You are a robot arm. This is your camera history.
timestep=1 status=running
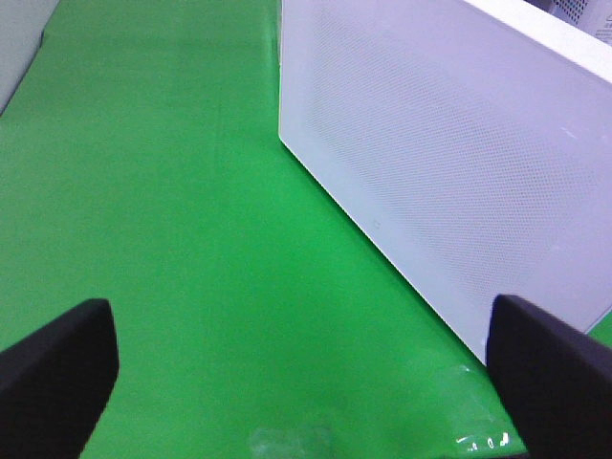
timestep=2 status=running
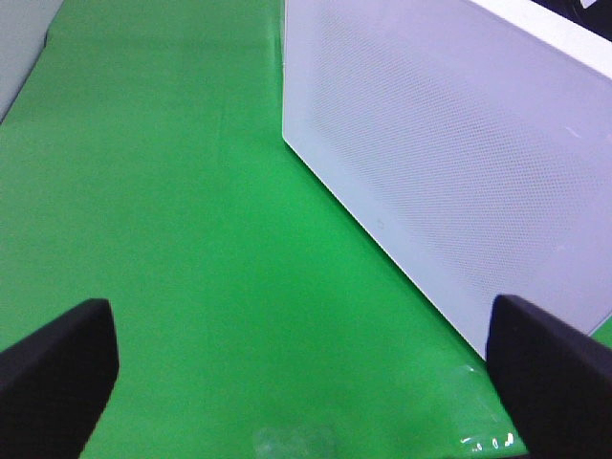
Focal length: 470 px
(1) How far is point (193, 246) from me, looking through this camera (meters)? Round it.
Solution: about 0.46 metres
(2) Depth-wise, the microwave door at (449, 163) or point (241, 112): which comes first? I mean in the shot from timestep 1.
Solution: the microwave door at (449, 163)
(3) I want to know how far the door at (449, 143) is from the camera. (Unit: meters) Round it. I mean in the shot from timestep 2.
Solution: about 0.33 metres
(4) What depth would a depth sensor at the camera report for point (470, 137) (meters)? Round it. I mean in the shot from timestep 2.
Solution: about 0.31 metres
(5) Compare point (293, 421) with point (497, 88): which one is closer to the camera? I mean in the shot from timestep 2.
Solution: point (497, 88)
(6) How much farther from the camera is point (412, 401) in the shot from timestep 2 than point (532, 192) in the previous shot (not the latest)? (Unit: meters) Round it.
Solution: 0.09 metres
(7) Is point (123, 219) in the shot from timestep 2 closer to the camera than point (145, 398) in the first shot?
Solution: no
